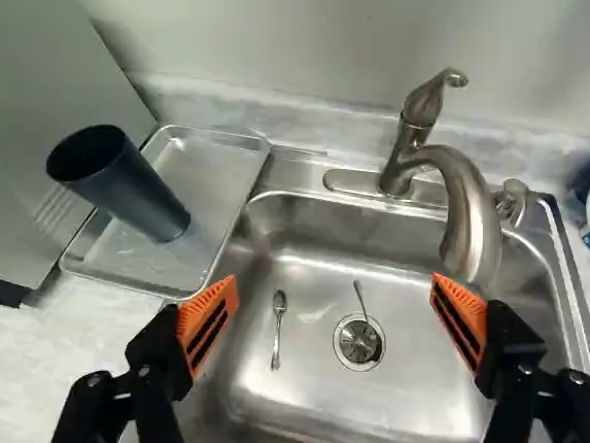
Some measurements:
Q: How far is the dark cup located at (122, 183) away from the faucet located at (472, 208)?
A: 373 mm
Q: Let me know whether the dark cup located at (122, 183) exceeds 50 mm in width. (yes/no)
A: yes
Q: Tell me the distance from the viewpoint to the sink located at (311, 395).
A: 481 mm
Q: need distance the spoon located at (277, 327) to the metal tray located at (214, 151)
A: 391 mm
